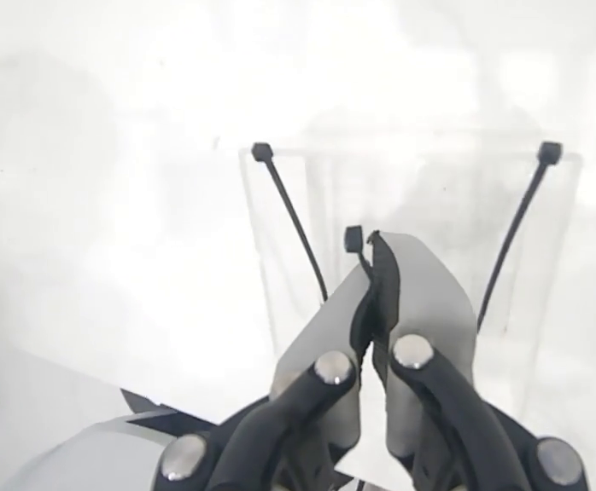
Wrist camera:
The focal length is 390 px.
Query: How far does the spot at pixel column 25, row 4 sit from the spot at pixel column 72, row 126?
A. 1.1 inches
B. 1.8 inches
Result: B. 1.8 inches
Query: How far from the camera would you say the spot at pixel column 184, row 455 is?
A. 3.0 inches
B. 5.2 inches
C. 1.0 inches
D. 1.8 inches
Result: A. 3.0 inches
Query: Which object, the spot at pixel column 330, row 460 or the spot at pixel column 72, row 126, has more distance to the camera?
A. the spot at pixel column 72, row 126
B. the spot at pixel column 330, row 460
Result: A. the spot at pixel column 72, row 126
Query: Range to the spot at pixel column 25, row 4?
A. 7.2 inches
B. 10.9 inches
Result: A. 7.2 inches
Query: Looking at this photo, is the spot at pixel column 0, row 432 or the spot at pixel column 364, row 427 farther from where the picture was taken?
A. the spot at pixel column 364, row 427
B. the spot at pixel column 0, row 432
Result: B. the spot at pixel column 0, row 432
